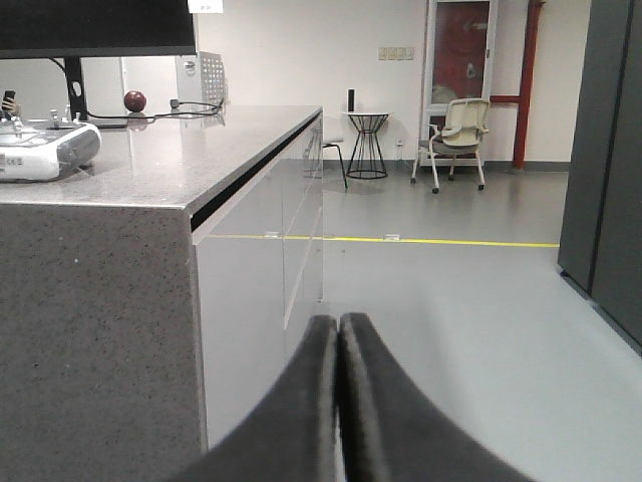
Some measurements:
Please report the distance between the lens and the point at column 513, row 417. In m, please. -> 1.555 m
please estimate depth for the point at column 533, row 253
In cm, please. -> 300.7 cm
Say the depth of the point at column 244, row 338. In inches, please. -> 30.6 in
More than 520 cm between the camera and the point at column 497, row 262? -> No
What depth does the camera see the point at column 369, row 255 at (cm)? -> 298.4 cm
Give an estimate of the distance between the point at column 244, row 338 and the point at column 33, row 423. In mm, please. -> 294 mm
